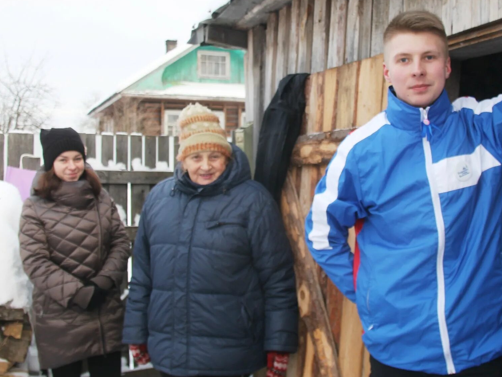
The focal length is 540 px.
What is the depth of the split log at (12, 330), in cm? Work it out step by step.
Edge pixels: (1, 329), (22, 329)
Actual span ≈ 12.9 cm
Span in pixels = 22 − 1 = 21 px
Depth = focal length × actual span / span in pixels = 540 × 12.9 / 21 = 331.7 cm
